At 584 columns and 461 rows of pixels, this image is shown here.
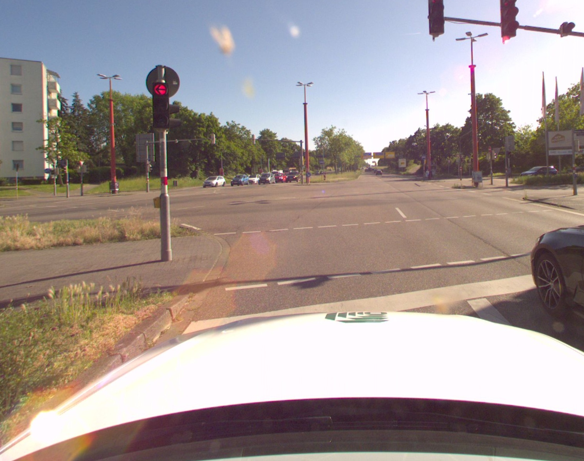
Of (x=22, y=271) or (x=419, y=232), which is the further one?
(x=419, y=232)

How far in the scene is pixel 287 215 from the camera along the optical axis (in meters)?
13.6

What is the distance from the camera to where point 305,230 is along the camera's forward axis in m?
10.2

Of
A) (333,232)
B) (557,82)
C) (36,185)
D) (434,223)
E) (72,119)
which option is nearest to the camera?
(333,232)

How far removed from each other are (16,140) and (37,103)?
19.9 feet

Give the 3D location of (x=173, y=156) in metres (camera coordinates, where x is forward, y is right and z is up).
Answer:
(67.04, -19.62, 12.76)

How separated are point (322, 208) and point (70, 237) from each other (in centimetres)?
868

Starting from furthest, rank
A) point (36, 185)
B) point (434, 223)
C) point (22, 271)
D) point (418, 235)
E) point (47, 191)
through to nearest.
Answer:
point (36, 185) → point (47, 191) → point (434, 223) → point (418, 235) → point (22, 271)

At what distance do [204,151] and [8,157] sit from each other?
1082 inches

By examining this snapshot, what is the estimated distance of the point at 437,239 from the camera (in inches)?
321

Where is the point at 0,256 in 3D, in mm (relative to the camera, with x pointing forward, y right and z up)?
(8955, -5805, -426)

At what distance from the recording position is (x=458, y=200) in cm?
1696

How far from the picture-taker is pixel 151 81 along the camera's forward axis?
23.3 feet

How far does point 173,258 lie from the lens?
24.6 ft

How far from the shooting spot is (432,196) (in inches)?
767

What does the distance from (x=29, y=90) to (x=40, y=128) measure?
560cm

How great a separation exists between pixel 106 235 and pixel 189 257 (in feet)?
12.3

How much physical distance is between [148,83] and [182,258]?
324 centimetres

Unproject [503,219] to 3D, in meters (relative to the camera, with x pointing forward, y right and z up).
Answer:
(10.78, 6.45, 0.28)

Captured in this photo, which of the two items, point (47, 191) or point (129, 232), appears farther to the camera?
point (47, 191)

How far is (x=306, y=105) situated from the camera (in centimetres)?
4681

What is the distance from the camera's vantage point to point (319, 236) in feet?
30.7

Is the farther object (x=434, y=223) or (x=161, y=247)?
(x=434, y=223)
